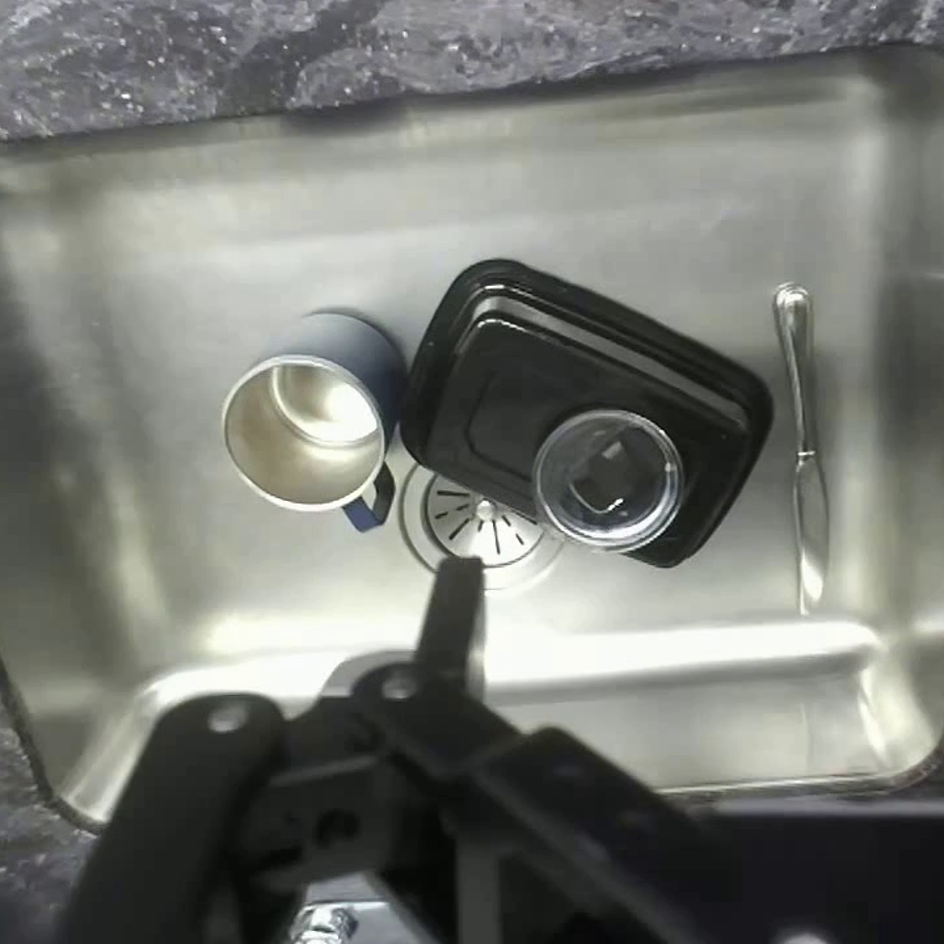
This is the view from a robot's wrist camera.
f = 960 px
point-to-point distance the black container located at (574, 382)–the knife located at (804, 447) (cm) = 16.5
object width the cup located at (367, 353) (cm) = 9.6
